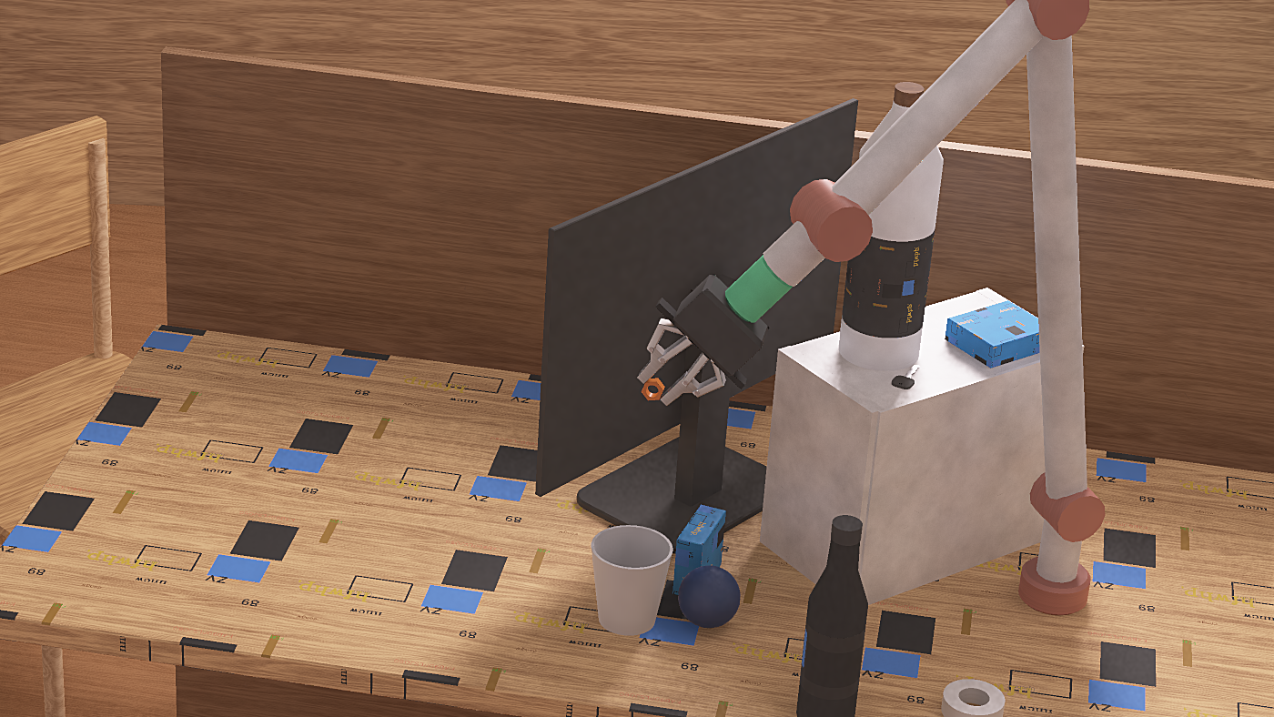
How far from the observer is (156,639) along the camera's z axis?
2.847 meters

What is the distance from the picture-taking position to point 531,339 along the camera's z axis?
11.340 ft

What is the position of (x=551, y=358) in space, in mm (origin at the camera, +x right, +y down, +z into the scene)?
(-89, 0, 2861)

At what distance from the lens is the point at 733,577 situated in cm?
291.4

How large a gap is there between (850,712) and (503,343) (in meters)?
0.876

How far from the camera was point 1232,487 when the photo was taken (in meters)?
3.257

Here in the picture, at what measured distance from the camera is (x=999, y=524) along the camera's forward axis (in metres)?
3.062

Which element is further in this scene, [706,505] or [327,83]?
[327,83]

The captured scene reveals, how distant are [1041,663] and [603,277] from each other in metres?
0.620

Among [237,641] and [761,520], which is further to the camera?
[761,520]

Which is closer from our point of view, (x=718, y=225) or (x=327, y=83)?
(x=718, y=225)

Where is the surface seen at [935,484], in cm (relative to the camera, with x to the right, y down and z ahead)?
(32.3, 13.7, 296.4)

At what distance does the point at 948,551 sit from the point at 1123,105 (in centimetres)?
283.5

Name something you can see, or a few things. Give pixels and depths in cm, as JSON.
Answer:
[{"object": "key", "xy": [905, 378], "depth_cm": 292.2}, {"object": "nut", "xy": [652, 396], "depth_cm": 268.5}]

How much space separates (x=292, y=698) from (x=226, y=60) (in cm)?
94.2

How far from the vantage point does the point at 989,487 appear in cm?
302.2

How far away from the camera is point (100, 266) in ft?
13.523

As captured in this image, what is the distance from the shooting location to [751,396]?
11.293ft
